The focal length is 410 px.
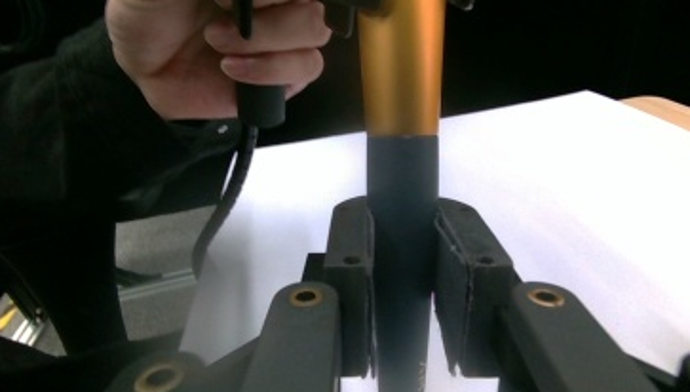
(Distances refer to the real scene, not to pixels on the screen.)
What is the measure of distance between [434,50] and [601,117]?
501 mm

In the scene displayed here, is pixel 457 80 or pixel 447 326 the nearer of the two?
pixel 447 326

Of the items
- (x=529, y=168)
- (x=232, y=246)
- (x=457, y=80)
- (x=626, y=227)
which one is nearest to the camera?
(x=626, y=227)

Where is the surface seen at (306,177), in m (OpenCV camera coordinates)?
(-0.041, -0.020, 0.462)

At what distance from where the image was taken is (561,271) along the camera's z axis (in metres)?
0.280

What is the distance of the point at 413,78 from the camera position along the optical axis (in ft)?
0.270

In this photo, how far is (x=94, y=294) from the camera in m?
0.432

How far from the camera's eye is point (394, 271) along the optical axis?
0.092 meters

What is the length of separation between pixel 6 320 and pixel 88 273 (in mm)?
1324

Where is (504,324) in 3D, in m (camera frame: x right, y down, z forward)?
(0.028, 0.022, 0.069)

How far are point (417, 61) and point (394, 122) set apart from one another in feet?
0.042

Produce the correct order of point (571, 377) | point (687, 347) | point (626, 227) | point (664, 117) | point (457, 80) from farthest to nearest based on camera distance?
point (457, 80)
point (664, 117)
point (626, 227)
point (687, 347)
point (571, 377)

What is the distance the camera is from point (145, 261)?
4.846 feet

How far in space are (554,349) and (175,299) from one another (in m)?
1.358

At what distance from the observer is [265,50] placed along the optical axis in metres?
0.178

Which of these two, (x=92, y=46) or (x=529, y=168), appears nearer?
(x=92, y=46)

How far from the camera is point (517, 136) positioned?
47.2 centimetres

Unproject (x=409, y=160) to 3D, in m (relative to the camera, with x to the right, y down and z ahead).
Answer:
(0.014, -0.007, 0.087)

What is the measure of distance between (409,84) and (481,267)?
0.126ft

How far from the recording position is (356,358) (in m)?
0.077

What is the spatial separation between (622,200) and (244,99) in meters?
0.319

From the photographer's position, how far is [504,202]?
1.186ft

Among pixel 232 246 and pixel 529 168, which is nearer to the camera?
pixel 232 246
